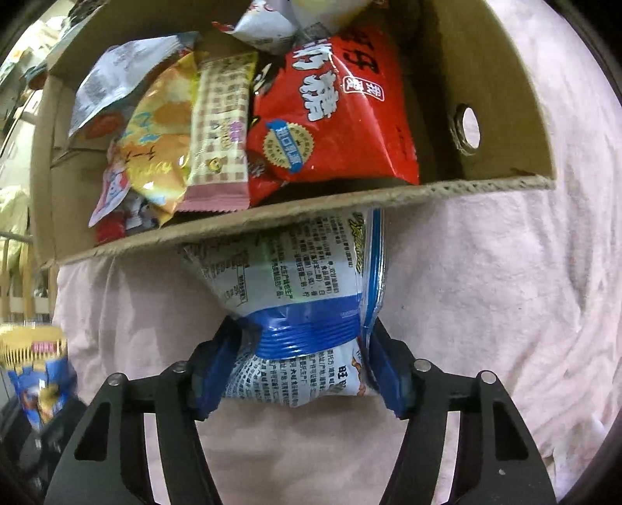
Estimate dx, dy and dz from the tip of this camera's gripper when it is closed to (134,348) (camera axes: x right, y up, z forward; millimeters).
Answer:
(-139, -38, 23)

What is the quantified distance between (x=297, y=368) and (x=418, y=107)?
156mm

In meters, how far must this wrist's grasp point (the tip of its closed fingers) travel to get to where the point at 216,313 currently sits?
0.054

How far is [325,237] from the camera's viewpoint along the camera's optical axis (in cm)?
9.1

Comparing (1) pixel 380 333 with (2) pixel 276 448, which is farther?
(2) pixel 276 448

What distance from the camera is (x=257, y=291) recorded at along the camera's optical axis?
8.6 cm

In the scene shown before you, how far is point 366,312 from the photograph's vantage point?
3.78 inches

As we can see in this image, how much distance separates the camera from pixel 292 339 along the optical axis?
0.083 m

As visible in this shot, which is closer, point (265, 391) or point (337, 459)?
point (265, 391)

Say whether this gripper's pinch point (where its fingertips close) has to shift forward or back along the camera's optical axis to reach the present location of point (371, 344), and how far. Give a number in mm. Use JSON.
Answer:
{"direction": "back", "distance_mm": 35}

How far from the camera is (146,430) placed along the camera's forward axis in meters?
0.140

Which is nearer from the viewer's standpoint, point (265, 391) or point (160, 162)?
point (265, 391)

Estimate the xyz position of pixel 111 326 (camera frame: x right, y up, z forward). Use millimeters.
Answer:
(-172, -62, 160)

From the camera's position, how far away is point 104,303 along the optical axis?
16.5 cm

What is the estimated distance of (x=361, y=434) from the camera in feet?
0.357

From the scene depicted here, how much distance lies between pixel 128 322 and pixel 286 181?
17.1cm

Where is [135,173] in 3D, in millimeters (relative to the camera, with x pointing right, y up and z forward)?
(-99, 50, 111)

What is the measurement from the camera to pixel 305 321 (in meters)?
0.085

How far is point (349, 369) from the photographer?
87 mm

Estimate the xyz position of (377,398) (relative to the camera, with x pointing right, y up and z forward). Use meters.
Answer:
(0.042, -0.077, 0.110)

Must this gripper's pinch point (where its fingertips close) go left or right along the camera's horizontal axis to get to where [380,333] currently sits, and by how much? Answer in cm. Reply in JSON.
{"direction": "right", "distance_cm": 3.2}

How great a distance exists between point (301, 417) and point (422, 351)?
0.079 metres

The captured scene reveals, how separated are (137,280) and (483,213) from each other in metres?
0.246

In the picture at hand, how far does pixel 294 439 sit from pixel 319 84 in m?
0.188

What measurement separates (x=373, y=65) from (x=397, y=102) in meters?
0.022
